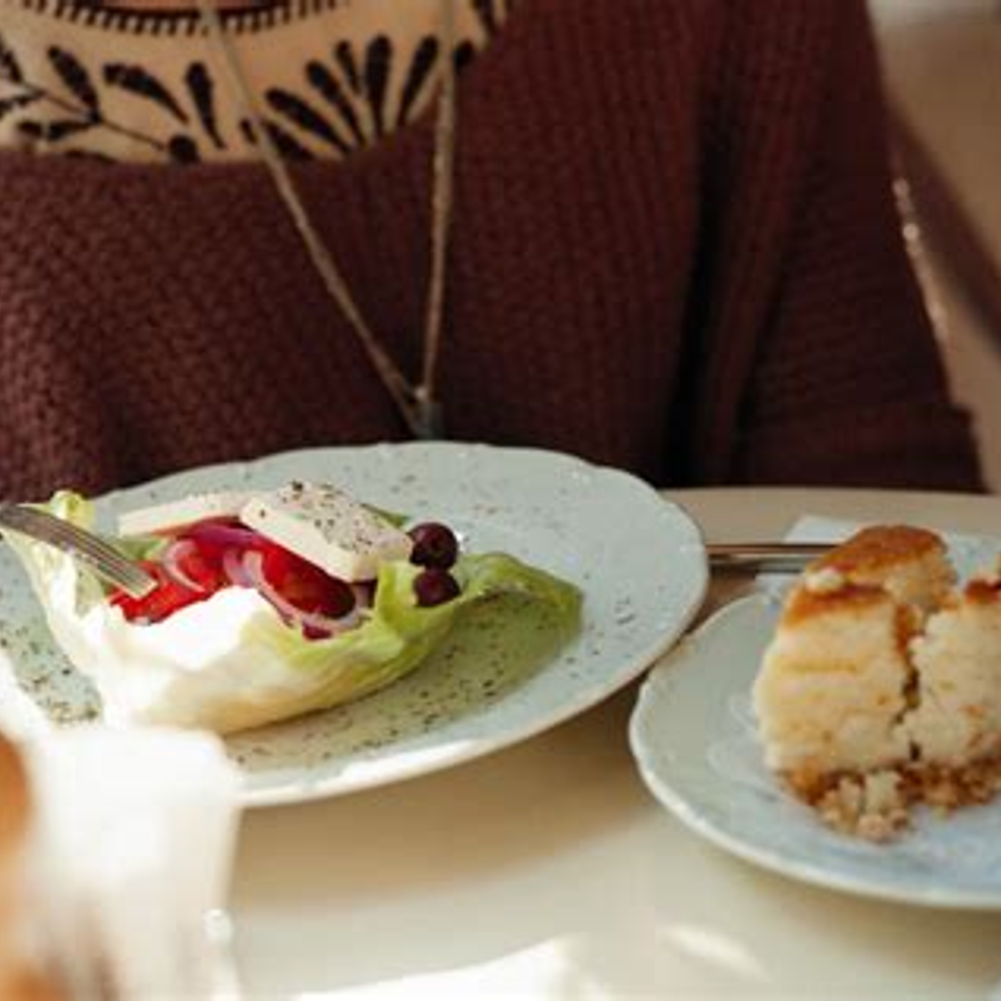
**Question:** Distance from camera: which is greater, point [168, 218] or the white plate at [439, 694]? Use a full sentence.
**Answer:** Given point [168, 218] and the white plate at [439, 694], the farther one from the lens is point [168, 218].

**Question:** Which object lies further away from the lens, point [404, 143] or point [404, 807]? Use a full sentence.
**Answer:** Of point [404, 143] and point [404, 807], the more distant from the viewpoint is point [404, 143].

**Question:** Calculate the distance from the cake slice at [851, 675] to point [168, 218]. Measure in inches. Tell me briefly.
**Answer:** Straight-line distance, the cake slice at [851, 675] to point [168, 218]: 19 inches.

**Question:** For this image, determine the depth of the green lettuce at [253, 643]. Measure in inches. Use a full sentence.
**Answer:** The camera sees the green lettuce at [253, 643] at a depth of 36 inches.

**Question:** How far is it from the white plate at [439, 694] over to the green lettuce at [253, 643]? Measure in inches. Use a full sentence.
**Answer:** The real-world distance between the white plate at [439, 694] and the green lettuce at [253, 643] is approximately 3 inches.

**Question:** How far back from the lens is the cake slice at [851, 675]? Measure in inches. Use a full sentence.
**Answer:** Looking through the camera, the cake slice at [851, 675] is about 34 inches away.

